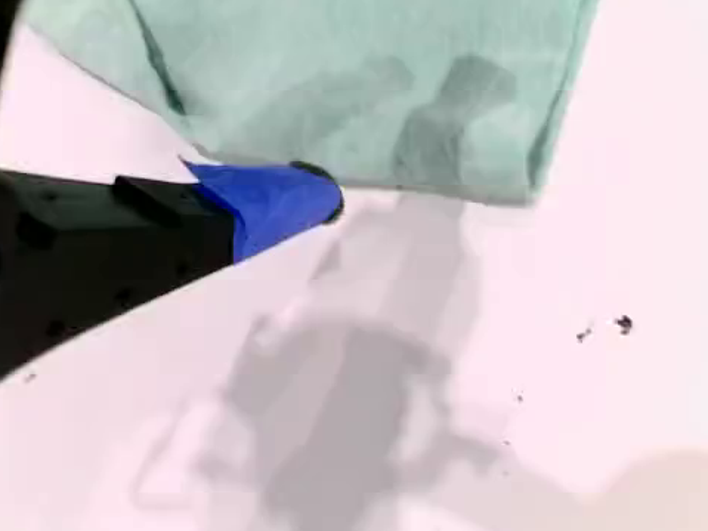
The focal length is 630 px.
Input: camera to pixel <688, 133> distance pls
Measure in inches. Digits only.
Output: 4.3
Input: need distance pixel <589, 298> to pixel <688, 133>
Measure in inches. Digits only.
Output: 1.5
Input: Please report the distance between the lens and pixel <603, 99>. Measure in inches. Digits only.
Output: 4.7
Input: For this image, determine the depth of pixel <620, 463>. Measure in inches. Digits only.
Output: 4.2
Input: Range to pixel <589, 298>? Measure in inches. Digits only.
Output: 4.5
